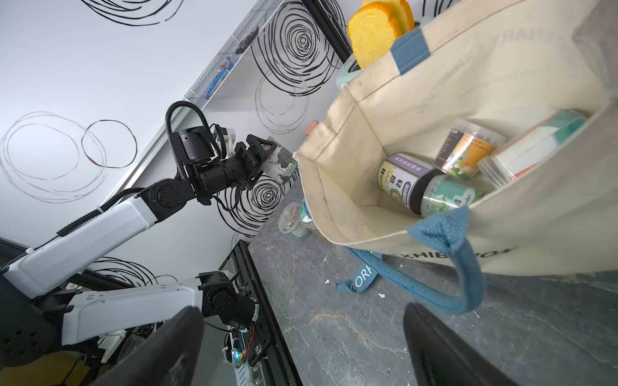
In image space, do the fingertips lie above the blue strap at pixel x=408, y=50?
no
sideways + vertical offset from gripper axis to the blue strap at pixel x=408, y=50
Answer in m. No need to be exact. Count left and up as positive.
(-0.13, 0.12)
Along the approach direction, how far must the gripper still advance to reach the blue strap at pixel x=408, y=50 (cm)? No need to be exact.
25
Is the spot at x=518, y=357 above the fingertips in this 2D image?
no
